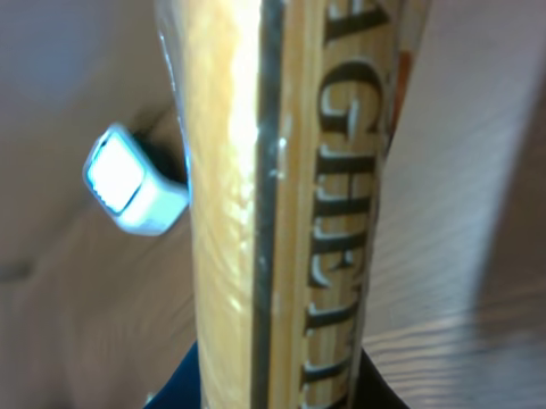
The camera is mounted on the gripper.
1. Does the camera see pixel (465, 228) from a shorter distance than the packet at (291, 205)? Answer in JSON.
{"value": false}
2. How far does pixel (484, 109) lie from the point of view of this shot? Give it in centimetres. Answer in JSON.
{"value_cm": 26.6}
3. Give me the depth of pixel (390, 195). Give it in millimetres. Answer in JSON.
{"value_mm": 309}
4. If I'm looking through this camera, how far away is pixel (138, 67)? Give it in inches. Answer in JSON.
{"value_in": 18.1}
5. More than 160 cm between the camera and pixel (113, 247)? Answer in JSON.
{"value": false}
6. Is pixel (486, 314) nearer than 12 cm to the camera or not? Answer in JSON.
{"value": false}
